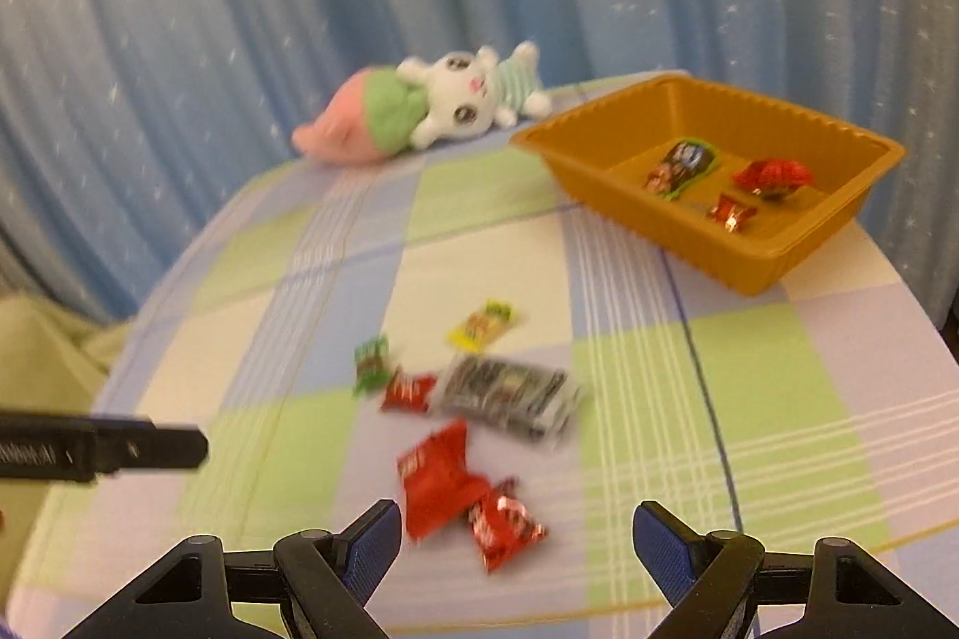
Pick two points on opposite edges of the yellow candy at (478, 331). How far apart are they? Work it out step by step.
Actual size: about 4.7 cm
Opposite edges: (458, 349), (510, 305)
Apparent size = sqrt((510 - 458)^2 + (349 - 305)^2) = 68 px
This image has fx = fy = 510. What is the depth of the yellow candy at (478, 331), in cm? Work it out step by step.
Distance = focal length * actual size / apparent size = 510 * 4.7 / 68 = 35.2 cm
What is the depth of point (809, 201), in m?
0.356
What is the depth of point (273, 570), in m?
0.080
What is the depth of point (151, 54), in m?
0.628
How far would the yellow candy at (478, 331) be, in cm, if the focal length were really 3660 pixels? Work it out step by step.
Distance = focal length * actual size / apparent size = 3660 * 4.7 / 68 = 253.0 cm
